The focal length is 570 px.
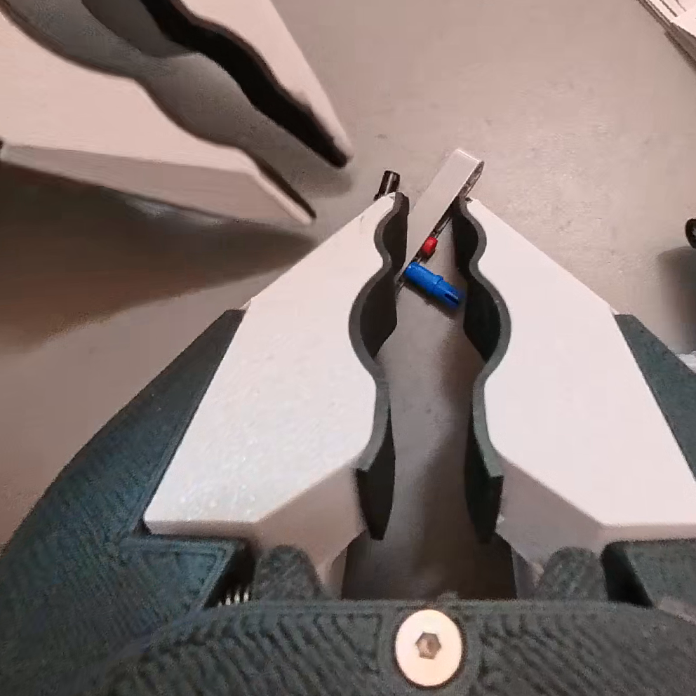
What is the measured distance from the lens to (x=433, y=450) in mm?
147

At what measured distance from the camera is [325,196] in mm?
157

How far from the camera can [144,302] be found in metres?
0.165

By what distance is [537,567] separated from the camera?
3.02 inches

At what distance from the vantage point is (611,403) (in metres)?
0.076

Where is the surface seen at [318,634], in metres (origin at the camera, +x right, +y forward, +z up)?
(-0.002, 0.056, -0.025)

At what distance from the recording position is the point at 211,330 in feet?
0.313

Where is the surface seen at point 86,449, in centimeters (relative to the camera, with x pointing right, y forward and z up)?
(-3.2, 8.0, -1.1)

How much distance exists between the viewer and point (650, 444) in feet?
0.230

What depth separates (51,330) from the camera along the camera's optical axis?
0.169 metres

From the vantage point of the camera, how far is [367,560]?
0.486 feet

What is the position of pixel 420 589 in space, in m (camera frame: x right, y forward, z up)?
(0.019, 0.145, -0.055)
